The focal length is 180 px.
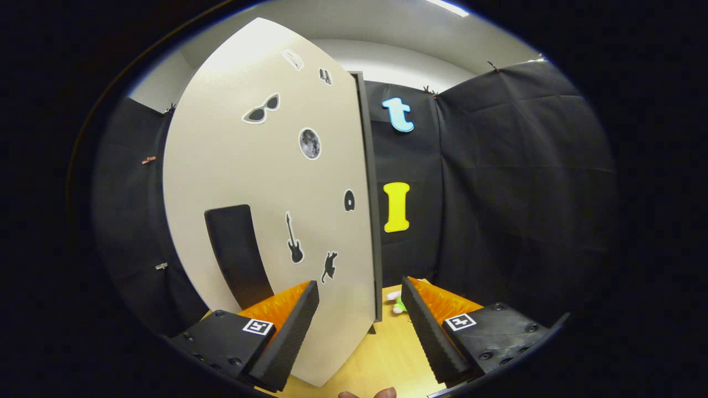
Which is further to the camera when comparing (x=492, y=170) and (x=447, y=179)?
(x=447, y=179)

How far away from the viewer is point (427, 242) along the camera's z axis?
1.222 metres

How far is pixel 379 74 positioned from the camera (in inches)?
41.13

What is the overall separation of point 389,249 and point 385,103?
1.128 meters

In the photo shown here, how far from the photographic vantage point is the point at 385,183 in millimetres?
1092

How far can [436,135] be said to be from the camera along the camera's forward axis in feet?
3.809

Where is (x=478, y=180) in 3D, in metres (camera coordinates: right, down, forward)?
(0.707, -0.175, 0.896)

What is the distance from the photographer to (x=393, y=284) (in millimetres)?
1206

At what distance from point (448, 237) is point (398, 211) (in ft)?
1.429

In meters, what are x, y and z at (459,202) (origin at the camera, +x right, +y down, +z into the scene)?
(0.679, -0.033, 1.089)

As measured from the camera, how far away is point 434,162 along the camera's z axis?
1172 mm

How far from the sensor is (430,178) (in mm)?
1174

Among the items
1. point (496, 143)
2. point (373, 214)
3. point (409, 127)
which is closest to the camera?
point (373, 214)

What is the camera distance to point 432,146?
115.9 centimetres

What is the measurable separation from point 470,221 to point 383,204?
0.582 m

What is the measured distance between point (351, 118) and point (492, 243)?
39.18 inches

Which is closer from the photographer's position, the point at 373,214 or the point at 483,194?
the point at 373,214

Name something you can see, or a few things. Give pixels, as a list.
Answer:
- pale cabinet door (265, 183)
- wooden table (388, 354)
